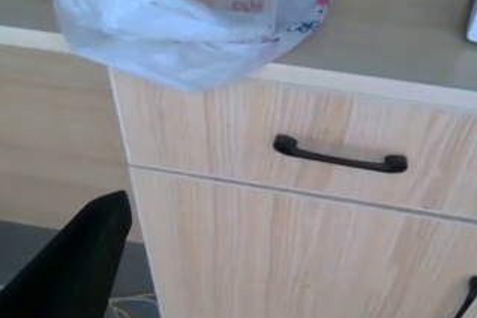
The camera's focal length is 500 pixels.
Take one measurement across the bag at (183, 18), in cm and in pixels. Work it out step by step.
Actual size ≈ 20.9 cm
Edges: (59, 18), (323, 18)
Apparent size = 323 - 59 = 264 px
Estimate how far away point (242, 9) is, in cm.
44.6
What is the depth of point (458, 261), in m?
0.562
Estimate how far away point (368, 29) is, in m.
0.460
